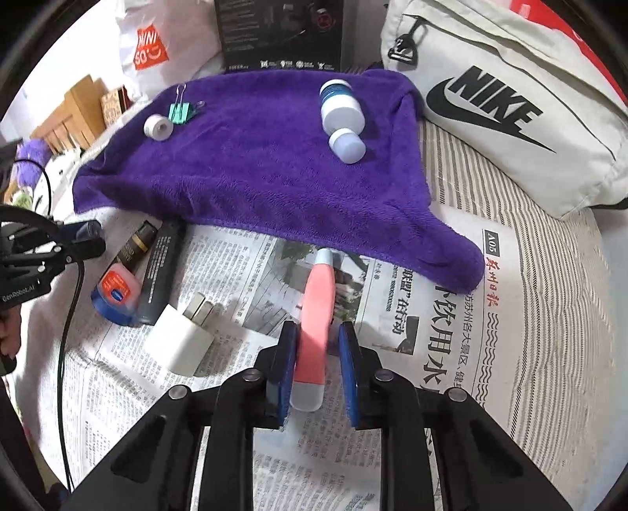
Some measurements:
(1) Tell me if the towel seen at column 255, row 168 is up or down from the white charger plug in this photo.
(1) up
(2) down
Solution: 1
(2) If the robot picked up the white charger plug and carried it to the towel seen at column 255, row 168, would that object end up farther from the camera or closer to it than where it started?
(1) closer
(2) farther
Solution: 2
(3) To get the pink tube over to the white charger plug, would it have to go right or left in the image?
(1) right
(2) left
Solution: 2
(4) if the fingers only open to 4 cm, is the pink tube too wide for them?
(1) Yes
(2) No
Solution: 2
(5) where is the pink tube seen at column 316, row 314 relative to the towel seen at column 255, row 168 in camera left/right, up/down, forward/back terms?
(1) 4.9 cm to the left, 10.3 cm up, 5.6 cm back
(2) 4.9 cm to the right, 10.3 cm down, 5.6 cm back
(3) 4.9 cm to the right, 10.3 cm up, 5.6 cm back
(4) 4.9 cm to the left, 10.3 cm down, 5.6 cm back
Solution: 2
